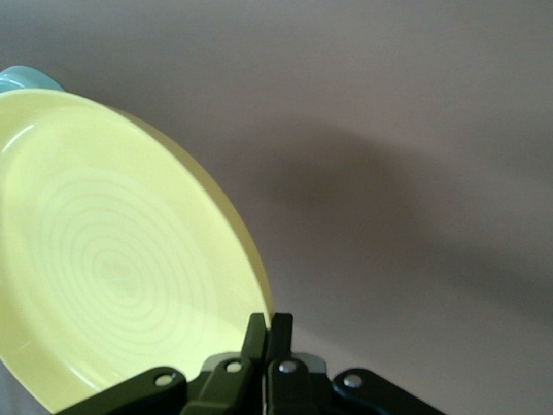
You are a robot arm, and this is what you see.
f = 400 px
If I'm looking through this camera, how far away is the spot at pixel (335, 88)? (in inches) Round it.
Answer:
It's 11 inches away.
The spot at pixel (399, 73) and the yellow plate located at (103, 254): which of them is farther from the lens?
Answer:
The farther one is the spot at pixel (399, 73).
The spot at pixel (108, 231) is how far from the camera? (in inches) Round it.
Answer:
About 8 inches.
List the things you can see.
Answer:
Yellow plate, black gripper, part of a light blue object, plain grey surface
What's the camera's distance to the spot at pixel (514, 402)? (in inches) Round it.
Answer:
Looks like 12 inches.
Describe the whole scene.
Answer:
A black gripper holds the rim of a round, pale yellow plate with concentric rings in its center. Part of a light blue object peeks out behind it at the left edge. The background is a plain greyish surface with soft, dark shadows.
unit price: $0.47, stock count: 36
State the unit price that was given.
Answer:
$0.47
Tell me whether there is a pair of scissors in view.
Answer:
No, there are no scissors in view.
